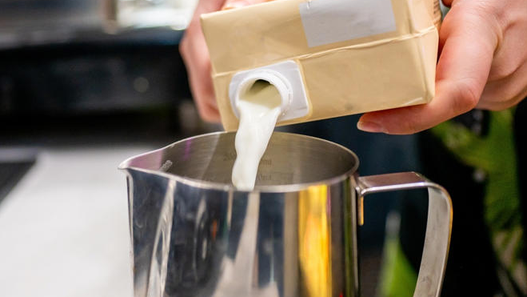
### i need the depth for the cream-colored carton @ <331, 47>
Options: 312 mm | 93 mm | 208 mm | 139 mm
312 mm

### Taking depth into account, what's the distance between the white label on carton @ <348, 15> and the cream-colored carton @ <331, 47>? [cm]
1.6 cm.

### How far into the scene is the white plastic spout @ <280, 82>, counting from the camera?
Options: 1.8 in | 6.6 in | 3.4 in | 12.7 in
12.7 in

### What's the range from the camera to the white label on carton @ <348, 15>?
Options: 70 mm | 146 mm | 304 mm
304 mm

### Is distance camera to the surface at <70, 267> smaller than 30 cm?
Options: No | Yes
No

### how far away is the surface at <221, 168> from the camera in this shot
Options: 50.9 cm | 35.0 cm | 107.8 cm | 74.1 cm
35.0 cm

